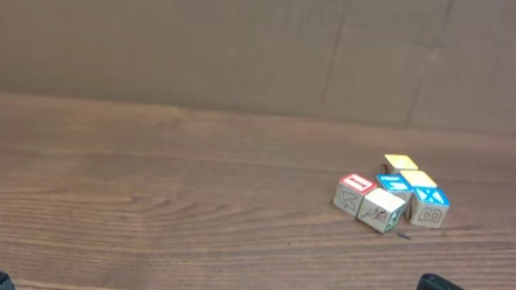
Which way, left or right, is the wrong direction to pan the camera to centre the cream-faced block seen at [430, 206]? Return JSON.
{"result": "left"}

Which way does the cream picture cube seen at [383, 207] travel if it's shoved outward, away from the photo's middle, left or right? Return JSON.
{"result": "right"}

